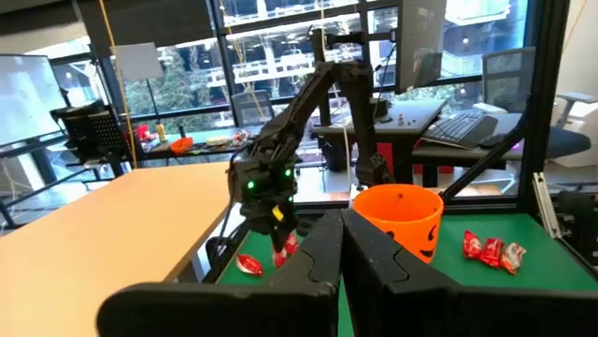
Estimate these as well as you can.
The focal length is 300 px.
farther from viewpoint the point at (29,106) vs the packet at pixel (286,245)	point at (29,106)
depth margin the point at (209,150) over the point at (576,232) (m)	1.40
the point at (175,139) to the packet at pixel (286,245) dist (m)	2.09
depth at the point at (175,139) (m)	2.44
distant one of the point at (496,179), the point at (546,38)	point at (496,179)
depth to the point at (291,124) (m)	0.57
